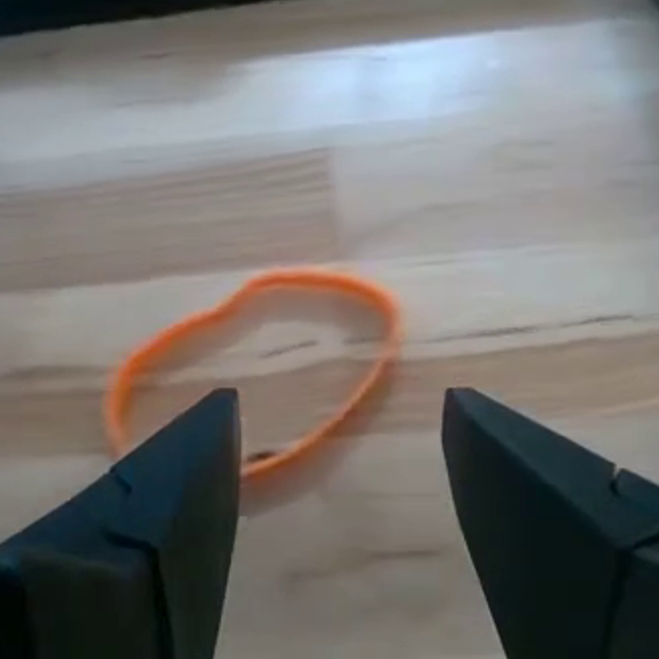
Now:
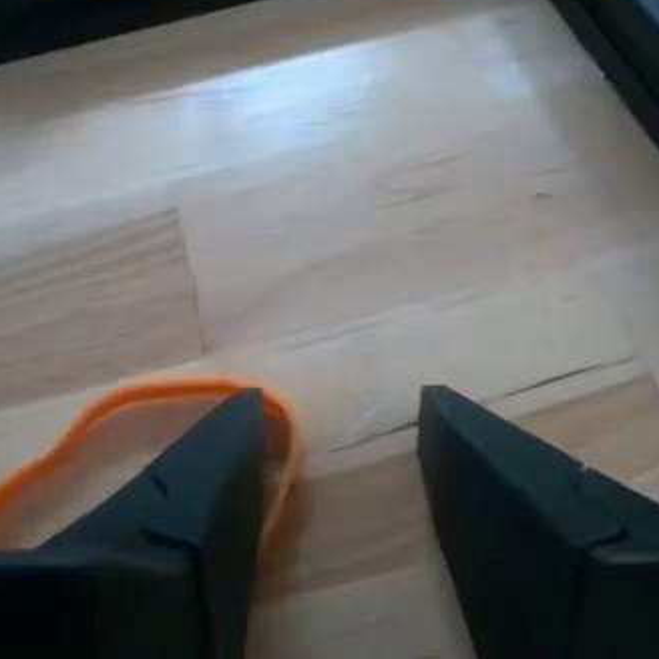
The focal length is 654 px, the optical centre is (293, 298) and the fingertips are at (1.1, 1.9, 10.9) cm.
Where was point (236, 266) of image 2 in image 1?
[368, 199]
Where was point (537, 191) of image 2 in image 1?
[618, 178]
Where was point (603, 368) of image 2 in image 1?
[637, 323]
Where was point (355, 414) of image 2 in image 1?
[445, 325]
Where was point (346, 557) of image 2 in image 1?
[426, 414]
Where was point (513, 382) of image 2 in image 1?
[568, 317]
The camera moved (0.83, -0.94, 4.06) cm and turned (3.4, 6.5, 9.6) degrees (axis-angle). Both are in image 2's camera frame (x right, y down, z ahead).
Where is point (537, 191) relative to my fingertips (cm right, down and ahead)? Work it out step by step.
In image 1: (618, 178)
Lens distortion: small, but there's too little parallax to triangulate reliably
Depth by eye ≈ 12.4 cm
Right of the camera = (x - centre x) * depth / focal length = (537 - 293) * 12.4 / 654 = 4.6 cm
Down from the camera = (y - centre y) * depth / focal length = (191 - 298) * 12.4 / 654 = -2.0 cm
Offset = (right, down, depth) - fingertips = (4.6, -2.0, 12.4) - (1.1, 1.9, 10.9) = (3.5, -3.9, 1.5) cm
Is that point where the fingertips would close? no
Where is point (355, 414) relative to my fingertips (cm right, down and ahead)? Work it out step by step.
In image 1: (445, 325)
Lens distortion: small
Corrected for the turn = (445, 325) rotated by (-3.4, -6.5, -9.6) degrees = (375, 344)
Disparity in y = 344 - 414 = -70 px
Pixels from centre = 344 - 298 = 46 px
Depth = (focal length * move down - pixels from centre * move ahead) / disparity = (654 * (-0.94) - 46 * 4.06) / (-70) = (-614.76 - 186.76) / (-70) = -801.52 / (-70) = 11.5 cm
Right of the camera = (x - centre x) * depth / focal length = (355 - 293) * 11.5 / 654 = 1.1 cm
Down from the camera = (y - centre y) * depth / focal length = (414 - 298) * 11.5 / 654 = 2.0 cm
Offset = (right, down, depth) - fingertips = (1.1, 2.0, 11.5) - (1.1, 1.9, 10.9) = (0.0, 0.1, 0.6) cm
Is that point where the fingertips would close? yes
